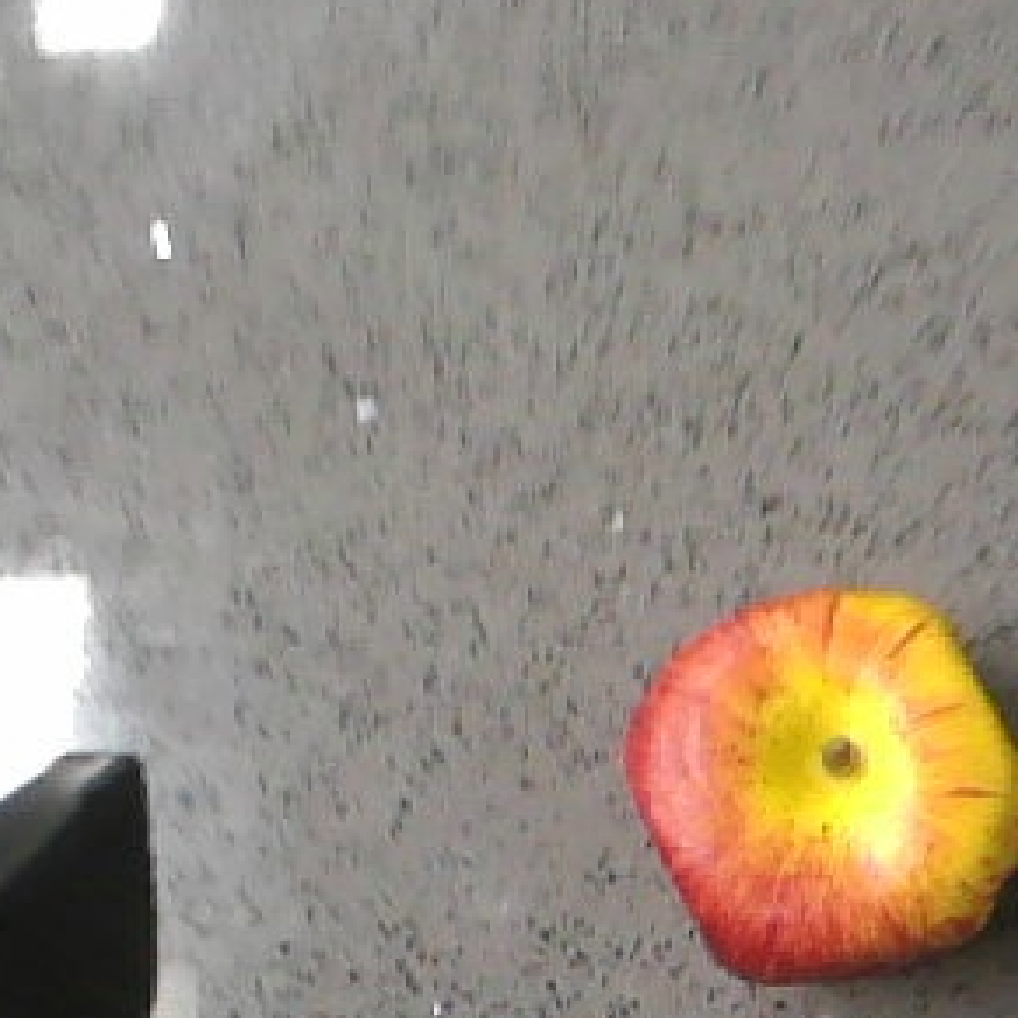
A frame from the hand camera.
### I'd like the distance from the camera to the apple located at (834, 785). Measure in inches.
Roughly 10.7 in

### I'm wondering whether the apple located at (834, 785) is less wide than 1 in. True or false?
False

